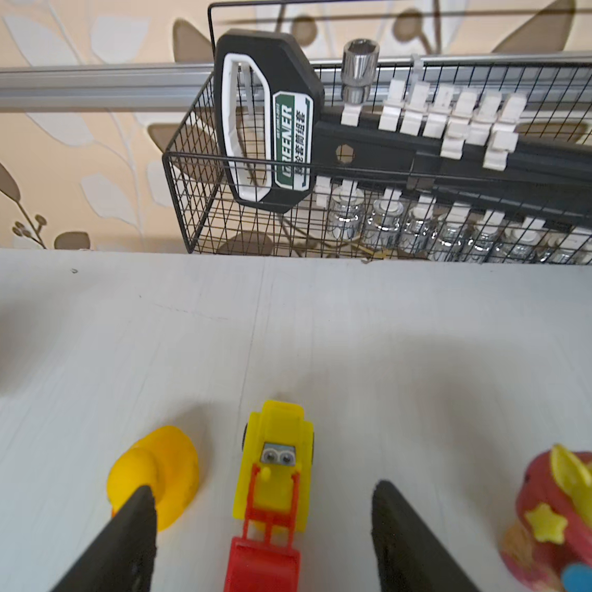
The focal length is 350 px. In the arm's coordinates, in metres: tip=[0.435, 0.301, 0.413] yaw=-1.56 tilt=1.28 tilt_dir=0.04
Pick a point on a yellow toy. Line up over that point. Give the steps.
Yellow toy: at (159, 463)
Spot straight below the gripper: (272, 565)
Gap right in the image: about -0.047 m
Gap up in the image: about 0.031 m
Image right, in the arm's axes = (cos(yaw), sin(yaw)) = (cos(-1.56), sin(-1.56)) = (0.011, -1.000)
Image up, in the arm's axes = (-sin(yaw), cos(yaw)) = (1.000, 0.011)
Move = gap right * image right + gap up * image up = -0.047 * (0.011, -1.000) + 0.031 * (1.000, 0.011) = (0.030, 0.047) m
New position = tip + move = (0.435, 0.301) + (0.030, 0.047) = (0.465, 0.348) m
Length of the move = sqrt(0.030^2 + 0.047^2) = 0.056 m
Already lined up (within 0.02 m)? 0.056 >= 0.02, so no
